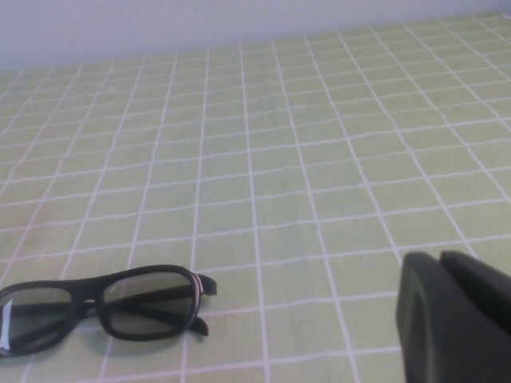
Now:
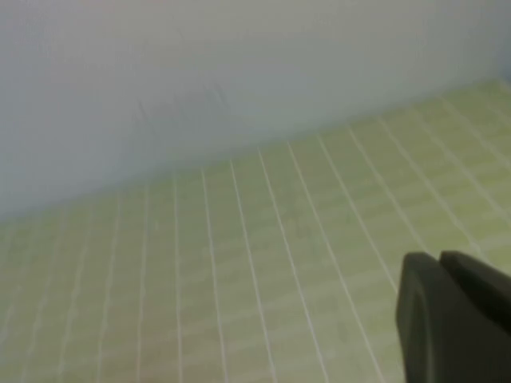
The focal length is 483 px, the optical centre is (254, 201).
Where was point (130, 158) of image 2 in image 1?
[107, 14]
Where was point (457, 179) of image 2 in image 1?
[443, 78]
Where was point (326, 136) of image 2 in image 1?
[317, 43]
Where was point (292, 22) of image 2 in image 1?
out of view
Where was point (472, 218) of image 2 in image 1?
[451, 102]
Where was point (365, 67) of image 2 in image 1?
out of view
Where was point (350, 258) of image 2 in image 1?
[313, 120]
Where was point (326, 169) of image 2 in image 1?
[310, 63]
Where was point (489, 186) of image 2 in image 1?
[475, 84]
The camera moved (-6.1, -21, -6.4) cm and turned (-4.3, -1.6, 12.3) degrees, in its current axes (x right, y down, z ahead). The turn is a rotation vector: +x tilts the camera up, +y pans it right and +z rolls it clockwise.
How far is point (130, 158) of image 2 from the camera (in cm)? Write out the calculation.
Same point in image 1: (107, 14)
Lens distortion: small
With the camera's turn undone = (107, 14) rotated by (4.3, 1.6, -12.3) degrees = (76, 9)
Shift in y = 9 - 158 = -149 px
Pixels from centre = 9 - 201 = -192 px
Depth = (focal length * move down - pixels from centre * move ahead) / shift = (483 * (-21) - (-192) * (-6.4)) / (-149) = (-10143 - 1228.8) / (-149) = -11371.8 / (-149) = 76.3 cm
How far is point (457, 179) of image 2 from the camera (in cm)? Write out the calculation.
Same point in image 1: (443, 78)
Lens distortion: small
With the camera's turn undone = (443, 78) rotated by (4.3, 1.6, -12.3) degrees = (428, -3)
Shift in y = -3 - 179 = -182 px
Pixels from centre = -3 - 201 = -204 px
Depth = (focal length * move down - pixels from centre * move ahead) / shift = (483 * (-21) - (-204) * (-6.4)) / (-182) = (-10143 - 1305.6) / (-182) = -11448.6 / (-182) = 62.9 cm
